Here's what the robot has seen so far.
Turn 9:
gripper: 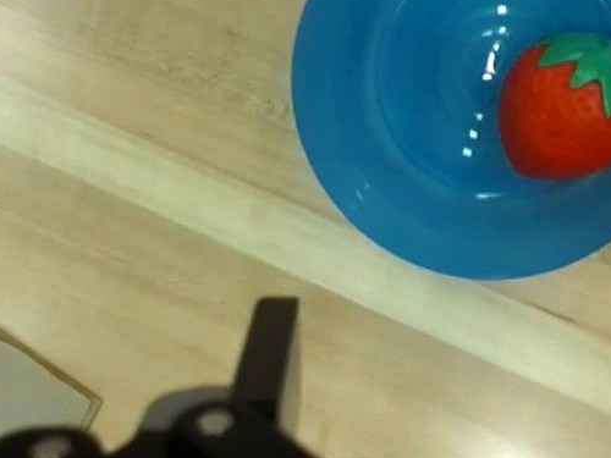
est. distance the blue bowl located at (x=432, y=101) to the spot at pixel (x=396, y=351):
9.8 centimetres
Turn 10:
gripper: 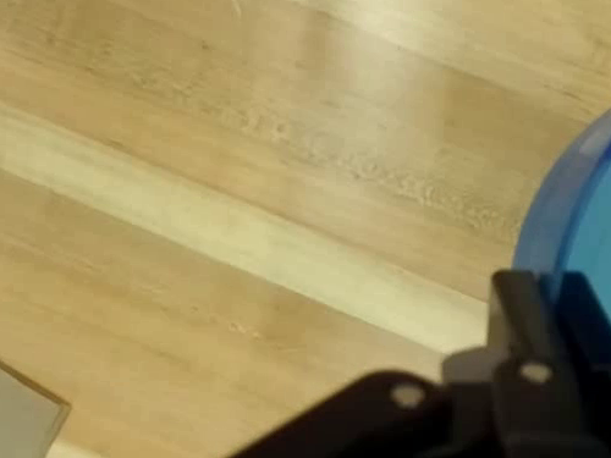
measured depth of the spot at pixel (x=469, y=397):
12.6 centimetres
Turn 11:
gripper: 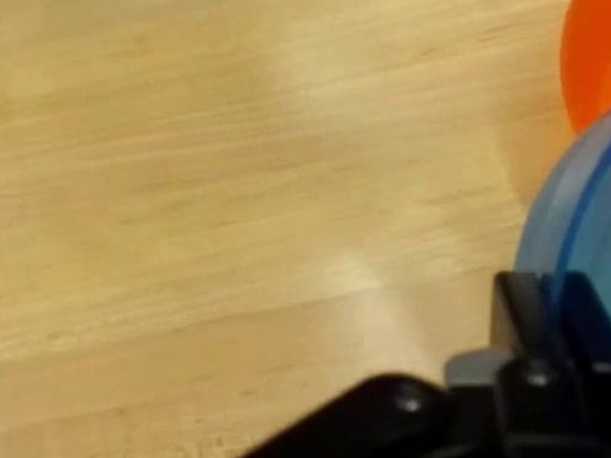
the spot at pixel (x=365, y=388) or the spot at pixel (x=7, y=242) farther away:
The spot at pixel (x=7, y=242)
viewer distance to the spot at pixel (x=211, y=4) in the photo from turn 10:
33.4 centimetres
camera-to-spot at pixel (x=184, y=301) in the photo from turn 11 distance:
35.6 centimetres
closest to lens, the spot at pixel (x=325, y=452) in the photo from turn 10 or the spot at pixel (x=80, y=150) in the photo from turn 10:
The spot at pixel (x=325, y=452) in the photo from turn 10
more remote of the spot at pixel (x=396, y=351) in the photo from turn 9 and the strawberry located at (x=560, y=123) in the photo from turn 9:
The spot at pixel (x=396, y=351) in the photo from turn 9
